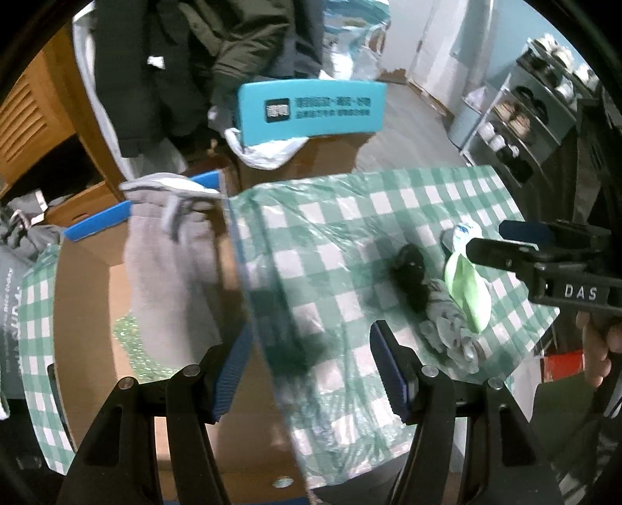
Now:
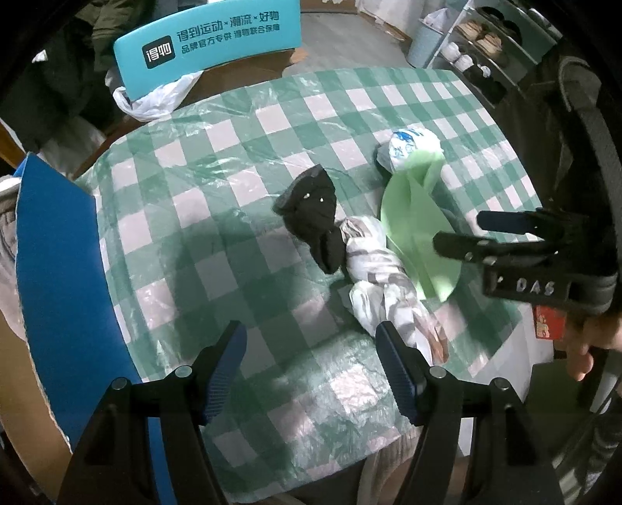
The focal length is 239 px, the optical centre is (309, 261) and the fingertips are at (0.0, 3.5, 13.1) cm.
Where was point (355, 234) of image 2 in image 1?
[434, 289]
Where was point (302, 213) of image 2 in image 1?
[405, 273]
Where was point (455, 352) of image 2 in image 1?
[484, 369]
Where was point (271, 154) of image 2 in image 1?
[381, 230]
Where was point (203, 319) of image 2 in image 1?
[339, 335]
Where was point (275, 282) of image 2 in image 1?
[384, 315]
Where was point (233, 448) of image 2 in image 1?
[345, 429]
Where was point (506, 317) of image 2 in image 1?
[517, 350]
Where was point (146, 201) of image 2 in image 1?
[296, 243]
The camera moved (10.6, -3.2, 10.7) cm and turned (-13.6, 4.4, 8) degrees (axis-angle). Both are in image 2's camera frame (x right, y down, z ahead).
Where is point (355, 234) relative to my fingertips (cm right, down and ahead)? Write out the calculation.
Match in image 1: (434, 289)
Lens distortion: too large to triangulate
Depth by eye ~ 18.8 cm
Right of the camera = (x - centre x) * depth / focal length = (355 - 309) * 18.8 / 239 = 3.6 cm
Down from the camera = (y - centre y) * depth / focal length = (234 - 261) * 18.8 / 239 = -2.1 cm
Offset = (right, down, depth) - fingertips = (3.6, -2.1, 18.8) - (0.0, 3.5, 13.1) = (3.6, -5.6, 5.7) cm
Would closing now pinch that exact spot? no
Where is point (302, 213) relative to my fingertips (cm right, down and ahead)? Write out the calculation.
Match in image 1: (405, 273)
Lens distortion: too large to triangulate
Depth by eye ~ 18.3 cm
Right of the camera = (x - centre x) * depth / focal length = (302 - 309) * 18.3 / 239 = -0.5 cm
Down from the camera = (y - centre y) * depth / focal length = (213 - 261) * 18.3 / 239 = -3.7 cm
Offset = (right, down, depth) - fingertips = (-0.5, -3.7, 18.3) - (0.0, 3.5, 13.1) = (-0.5, -7.2, 5.2) cm
Would closing now pinch that exact spot? no
